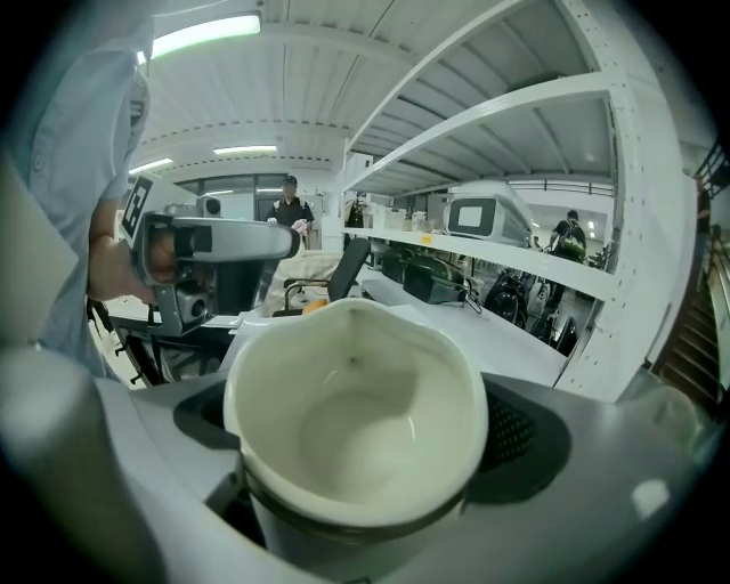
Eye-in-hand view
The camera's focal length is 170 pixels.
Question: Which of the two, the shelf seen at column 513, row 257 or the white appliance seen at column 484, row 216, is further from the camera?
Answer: the white appliance

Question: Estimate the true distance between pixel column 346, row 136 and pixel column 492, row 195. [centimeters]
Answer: 329.7cm

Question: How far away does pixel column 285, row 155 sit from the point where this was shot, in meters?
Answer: 3.467m

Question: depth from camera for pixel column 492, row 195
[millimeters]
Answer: 480mm

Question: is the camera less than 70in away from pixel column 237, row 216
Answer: no

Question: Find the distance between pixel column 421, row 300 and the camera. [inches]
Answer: 39.7in

